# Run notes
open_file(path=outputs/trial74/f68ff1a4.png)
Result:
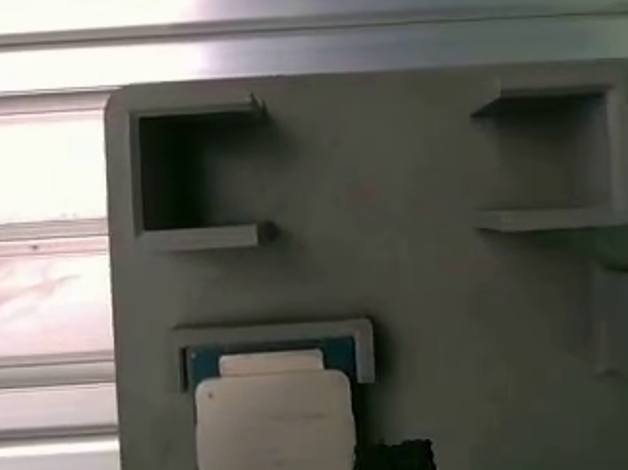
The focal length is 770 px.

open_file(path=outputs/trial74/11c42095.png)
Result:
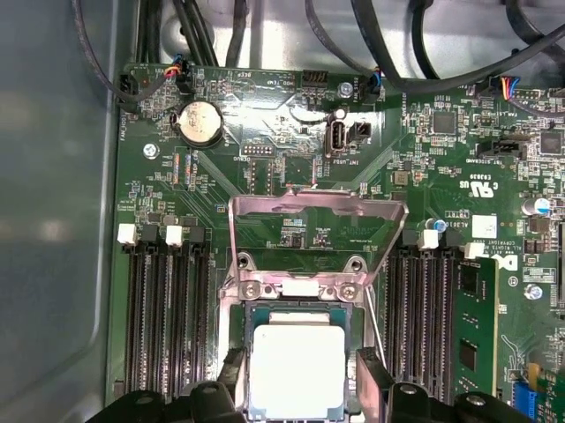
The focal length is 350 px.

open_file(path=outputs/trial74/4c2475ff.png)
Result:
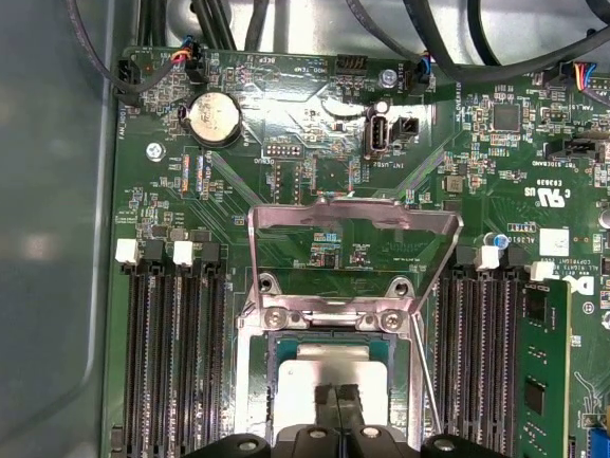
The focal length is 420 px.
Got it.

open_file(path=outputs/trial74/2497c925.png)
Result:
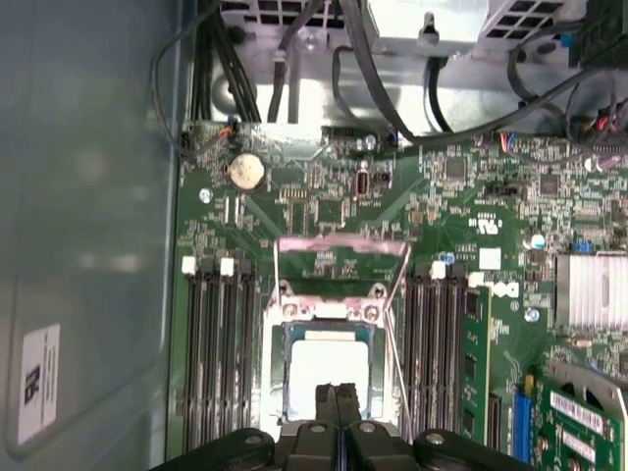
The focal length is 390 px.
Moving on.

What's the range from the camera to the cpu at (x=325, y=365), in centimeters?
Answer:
21.6 centimetres
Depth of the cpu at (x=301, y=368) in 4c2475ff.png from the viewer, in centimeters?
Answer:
16.2 centimetres
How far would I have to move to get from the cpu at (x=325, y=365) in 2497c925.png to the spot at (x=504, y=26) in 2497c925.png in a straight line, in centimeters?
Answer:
22.3 centimetres
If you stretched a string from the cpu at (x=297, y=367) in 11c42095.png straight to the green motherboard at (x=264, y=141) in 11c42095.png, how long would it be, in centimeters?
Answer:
10.9 centimetres
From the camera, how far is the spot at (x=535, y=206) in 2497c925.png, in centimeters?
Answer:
23.3 centimetres
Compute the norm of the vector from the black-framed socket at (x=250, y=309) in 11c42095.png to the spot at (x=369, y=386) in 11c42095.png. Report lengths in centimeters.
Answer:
6.5 centimetres
